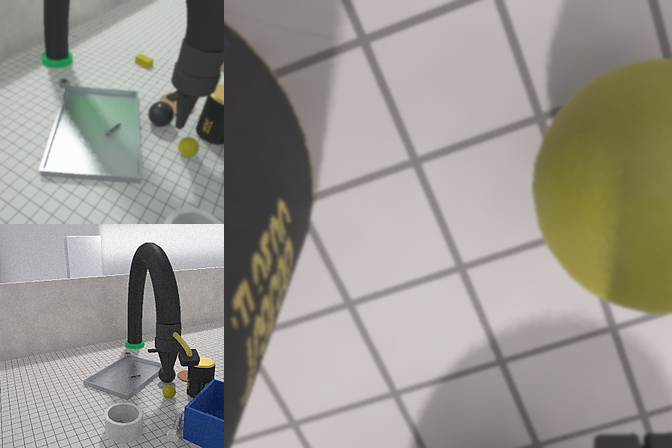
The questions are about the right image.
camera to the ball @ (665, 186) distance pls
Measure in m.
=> 0.110 m, roughly.
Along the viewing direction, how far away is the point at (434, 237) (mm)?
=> Depth: 157 mm.
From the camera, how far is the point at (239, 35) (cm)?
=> 13.5 cm or so.
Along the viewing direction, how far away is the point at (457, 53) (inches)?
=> 5.5 in.
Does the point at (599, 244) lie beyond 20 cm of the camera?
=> no
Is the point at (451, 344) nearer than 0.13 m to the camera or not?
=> no
